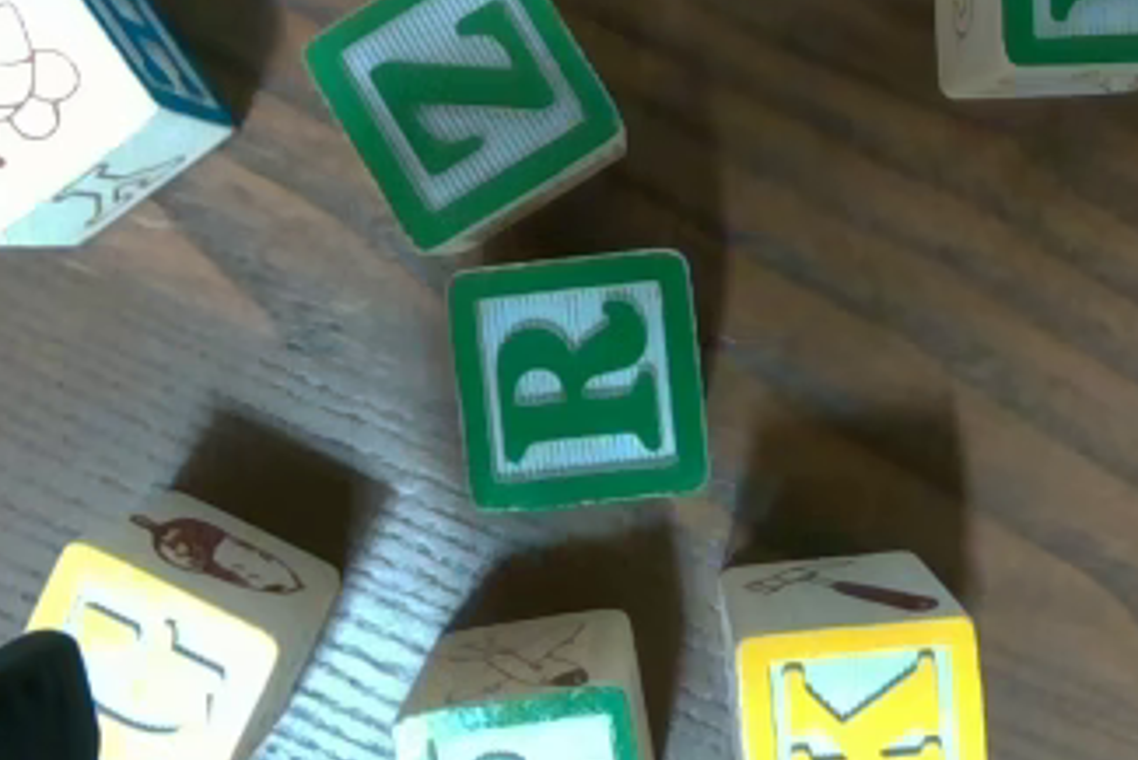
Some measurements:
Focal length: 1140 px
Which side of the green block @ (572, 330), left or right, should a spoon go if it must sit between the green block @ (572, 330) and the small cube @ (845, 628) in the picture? right
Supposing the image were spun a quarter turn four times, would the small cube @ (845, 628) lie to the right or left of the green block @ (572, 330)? right
